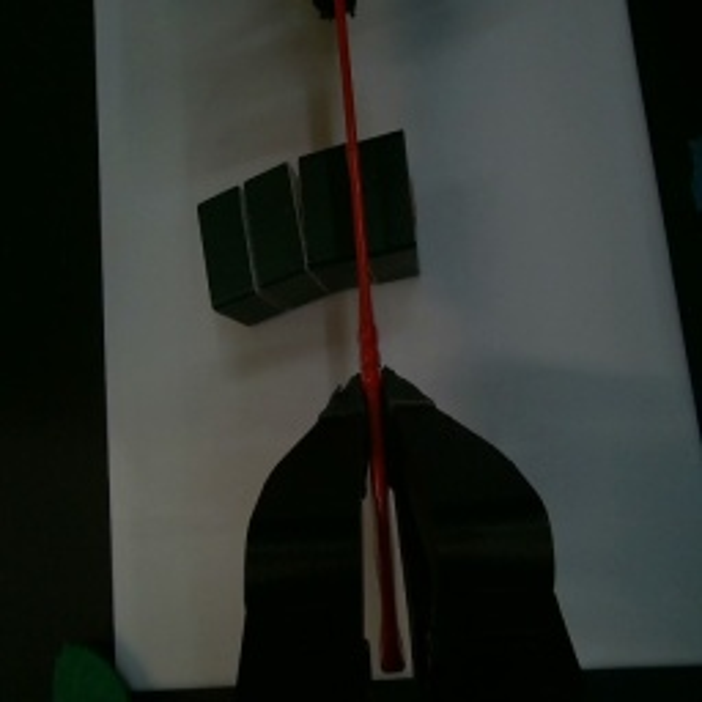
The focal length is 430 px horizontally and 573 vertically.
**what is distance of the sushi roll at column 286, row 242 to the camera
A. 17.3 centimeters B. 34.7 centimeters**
A. 17.3 centimeters

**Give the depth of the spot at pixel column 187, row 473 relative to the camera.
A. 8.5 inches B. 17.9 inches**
A. 8.5 inches

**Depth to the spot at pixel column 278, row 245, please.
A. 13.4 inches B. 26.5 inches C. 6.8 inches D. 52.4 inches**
C. 6.8 inches

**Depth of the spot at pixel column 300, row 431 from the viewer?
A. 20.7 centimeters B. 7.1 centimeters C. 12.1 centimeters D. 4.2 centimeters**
A. 20.7 centimeters

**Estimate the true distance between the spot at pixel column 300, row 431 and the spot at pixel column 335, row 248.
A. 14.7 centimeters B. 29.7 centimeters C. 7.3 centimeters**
C. 7.3 centimeters

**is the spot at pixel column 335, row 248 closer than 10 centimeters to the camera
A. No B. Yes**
A. No

